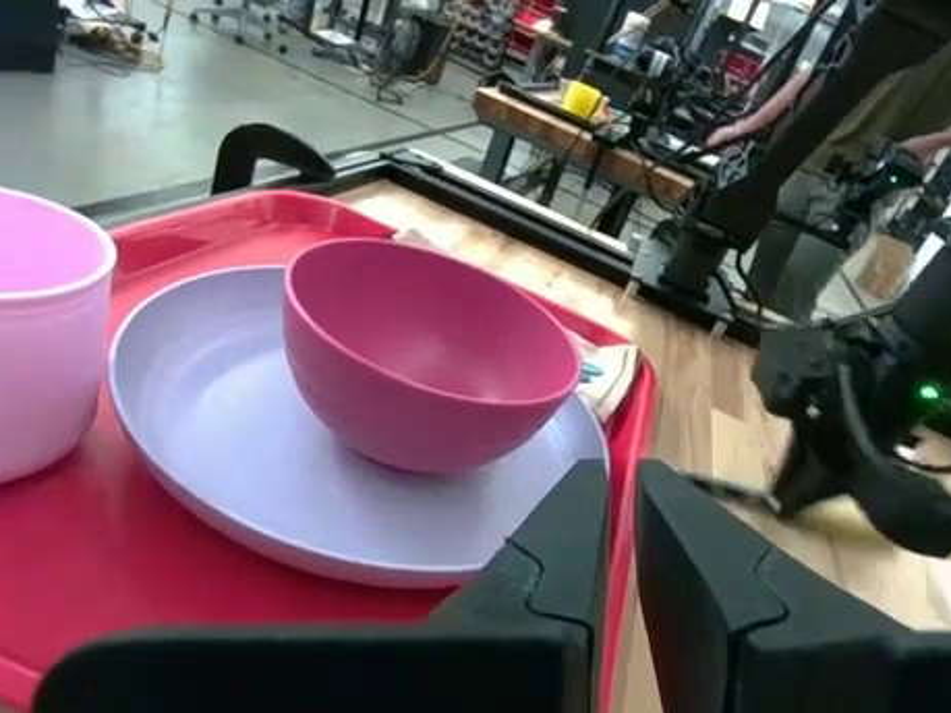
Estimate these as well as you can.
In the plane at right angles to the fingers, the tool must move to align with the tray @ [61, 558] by 19.7 cm left and 9.1 cm down.
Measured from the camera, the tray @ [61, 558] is 24.6 cm away.
